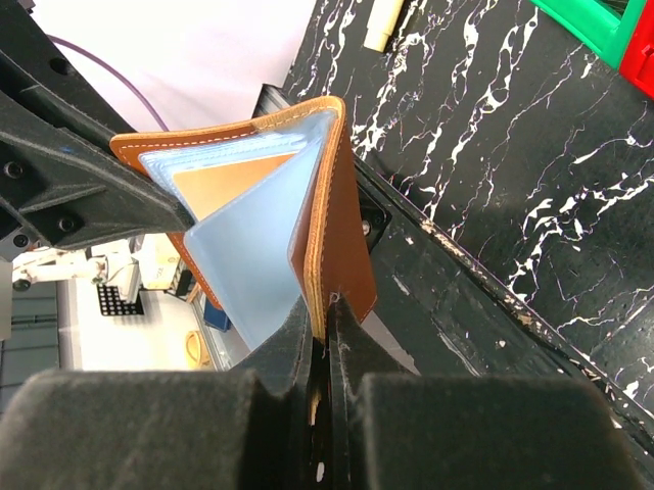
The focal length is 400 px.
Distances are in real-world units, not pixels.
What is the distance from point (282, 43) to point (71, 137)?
0.63 meters

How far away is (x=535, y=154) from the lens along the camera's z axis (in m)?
0.34

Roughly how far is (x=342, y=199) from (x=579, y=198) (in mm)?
265

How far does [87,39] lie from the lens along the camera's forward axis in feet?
1.82

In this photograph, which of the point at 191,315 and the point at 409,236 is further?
the point at 191,315

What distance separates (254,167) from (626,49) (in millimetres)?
268

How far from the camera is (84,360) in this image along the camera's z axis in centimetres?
234.8

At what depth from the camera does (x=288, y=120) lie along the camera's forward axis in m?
0.14

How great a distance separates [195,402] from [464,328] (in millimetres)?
402

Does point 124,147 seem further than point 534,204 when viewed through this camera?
No

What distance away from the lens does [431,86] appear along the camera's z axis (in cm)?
43.7

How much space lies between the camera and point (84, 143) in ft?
0.49

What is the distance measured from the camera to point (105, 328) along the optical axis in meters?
2.55

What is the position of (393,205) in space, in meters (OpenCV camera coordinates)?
(0.080, -0.052, 0.481)

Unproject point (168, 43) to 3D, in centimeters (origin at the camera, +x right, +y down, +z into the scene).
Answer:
(-24.4, -31.6, 60.8)

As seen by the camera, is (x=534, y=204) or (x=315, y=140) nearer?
(x=315, y=140)

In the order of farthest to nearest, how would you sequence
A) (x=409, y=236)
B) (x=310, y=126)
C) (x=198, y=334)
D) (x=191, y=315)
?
1. (x=191, y=315)
2. (x=198, y=334)
3. (x=409, y=236)
4. (x=310, y=126)

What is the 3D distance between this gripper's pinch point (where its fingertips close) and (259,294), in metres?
0.03

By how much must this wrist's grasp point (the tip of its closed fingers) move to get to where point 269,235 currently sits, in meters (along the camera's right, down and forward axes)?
(-0.020, -0.025, 0.001)

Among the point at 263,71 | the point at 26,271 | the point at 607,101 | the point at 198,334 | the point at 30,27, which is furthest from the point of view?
the point at 198,334

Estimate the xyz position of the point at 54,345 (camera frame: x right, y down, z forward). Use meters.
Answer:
(-1.610, 0.569, 2.338)

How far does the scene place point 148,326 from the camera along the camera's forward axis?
2.69 metres

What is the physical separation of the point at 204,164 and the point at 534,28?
1.146 feet

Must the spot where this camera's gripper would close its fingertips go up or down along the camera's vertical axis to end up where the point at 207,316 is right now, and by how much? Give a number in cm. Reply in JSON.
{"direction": "down", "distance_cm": 11.9}

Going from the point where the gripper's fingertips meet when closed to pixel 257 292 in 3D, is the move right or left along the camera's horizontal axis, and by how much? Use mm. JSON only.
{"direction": "left", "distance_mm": 26}

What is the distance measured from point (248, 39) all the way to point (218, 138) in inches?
24.40

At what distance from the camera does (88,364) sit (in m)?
2.34
